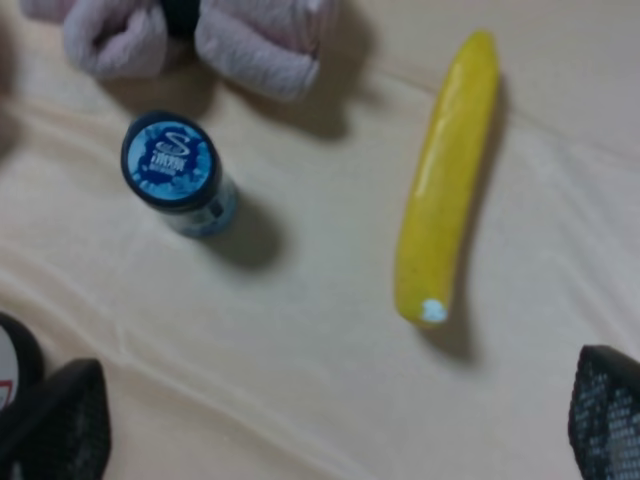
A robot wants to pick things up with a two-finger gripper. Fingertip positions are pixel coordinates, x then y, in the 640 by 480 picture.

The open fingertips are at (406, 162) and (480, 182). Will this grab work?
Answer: Yes

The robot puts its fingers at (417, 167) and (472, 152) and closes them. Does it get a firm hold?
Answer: No

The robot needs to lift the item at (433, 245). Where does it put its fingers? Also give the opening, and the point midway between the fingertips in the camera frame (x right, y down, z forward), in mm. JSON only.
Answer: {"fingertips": [[395, 172], [485, 196]], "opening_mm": 58, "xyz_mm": [77, -38, 382]}

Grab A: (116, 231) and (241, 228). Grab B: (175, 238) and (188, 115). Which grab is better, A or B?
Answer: B

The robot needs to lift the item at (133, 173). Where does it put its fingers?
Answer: [[123, 210], [234, 142]]

